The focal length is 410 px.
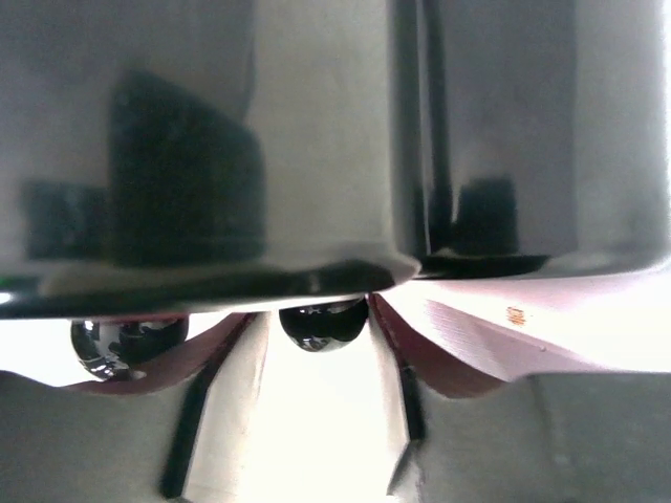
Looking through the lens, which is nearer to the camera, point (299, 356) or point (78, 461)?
point (78, 461)

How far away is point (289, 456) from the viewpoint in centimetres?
25.4

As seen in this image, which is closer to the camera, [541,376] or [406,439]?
[541,376]

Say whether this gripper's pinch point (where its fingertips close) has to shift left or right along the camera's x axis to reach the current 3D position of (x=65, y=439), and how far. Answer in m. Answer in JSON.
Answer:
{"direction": "left", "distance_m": 0.022}

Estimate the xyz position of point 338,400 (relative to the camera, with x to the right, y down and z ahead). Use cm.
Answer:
(0.1, 7.0, 20.0)

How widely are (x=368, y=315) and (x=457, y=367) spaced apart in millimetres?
62

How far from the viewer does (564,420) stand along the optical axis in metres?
0.032

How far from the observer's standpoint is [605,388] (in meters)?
0.033

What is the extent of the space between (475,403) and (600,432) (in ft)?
0.042

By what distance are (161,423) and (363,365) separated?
5.10 inches

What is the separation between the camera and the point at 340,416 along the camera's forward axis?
199mm

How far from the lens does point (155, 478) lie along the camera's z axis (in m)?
0.062

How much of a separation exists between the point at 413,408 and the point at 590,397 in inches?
1.55

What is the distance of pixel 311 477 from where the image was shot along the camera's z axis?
0.226m

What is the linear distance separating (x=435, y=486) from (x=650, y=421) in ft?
0.137

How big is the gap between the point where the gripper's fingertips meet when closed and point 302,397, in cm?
10.7

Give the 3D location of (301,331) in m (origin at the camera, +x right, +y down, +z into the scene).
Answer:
(-0.011, 0.024, 0.136)

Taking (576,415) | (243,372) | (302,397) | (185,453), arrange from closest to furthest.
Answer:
(576,415), (185,453), (243,372), (302,397)

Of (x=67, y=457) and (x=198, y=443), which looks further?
(x=198, y=443)

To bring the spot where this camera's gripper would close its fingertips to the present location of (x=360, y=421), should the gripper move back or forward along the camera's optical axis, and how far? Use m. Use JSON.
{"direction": "forward", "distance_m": 0.034}

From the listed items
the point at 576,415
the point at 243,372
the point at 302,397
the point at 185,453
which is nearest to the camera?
the point at 576,415

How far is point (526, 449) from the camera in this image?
0.037 metres

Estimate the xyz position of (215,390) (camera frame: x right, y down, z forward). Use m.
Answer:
(-0.024, 0.027, 0.083)

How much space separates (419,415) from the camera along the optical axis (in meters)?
0.064

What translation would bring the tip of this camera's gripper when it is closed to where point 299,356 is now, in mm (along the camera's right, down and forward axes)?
(-15, 41, 88)

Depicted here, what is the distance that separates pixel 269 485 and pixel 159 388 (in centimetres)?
26.1

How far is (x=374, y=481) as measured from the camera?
0.175m
